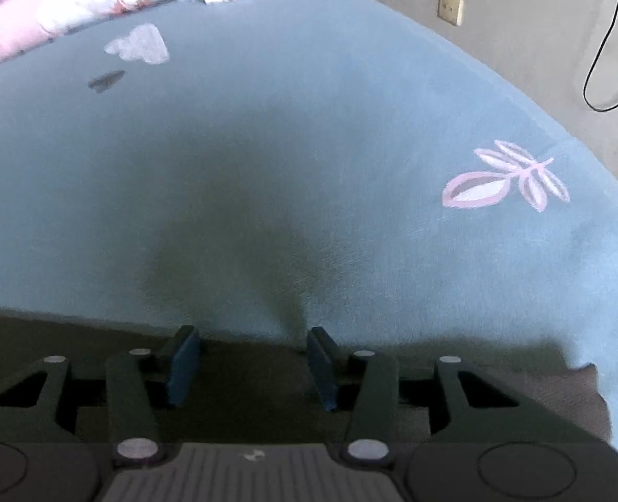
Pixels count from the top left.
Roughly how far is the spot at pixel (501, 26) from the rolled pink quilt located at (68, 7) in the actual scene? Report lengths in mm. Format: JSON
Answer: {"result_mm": 961}
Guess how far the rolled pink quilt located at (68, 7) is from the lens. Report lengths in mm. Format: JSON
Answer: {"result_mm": 385}
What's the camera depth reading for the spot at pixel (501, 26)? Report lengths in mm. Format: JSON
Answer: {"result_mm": 797}
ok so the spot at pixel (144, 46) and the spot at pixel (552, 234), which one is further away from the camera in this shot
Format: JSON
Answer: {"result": "spot at pixel (144, 46)"}
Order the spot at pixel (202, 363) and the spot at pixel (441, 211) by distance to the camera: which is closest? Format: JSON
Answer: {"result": "spot at pixel (202, 363)"}
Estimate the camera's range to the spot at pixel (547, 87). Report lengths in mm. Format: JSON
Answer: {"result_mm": 764}
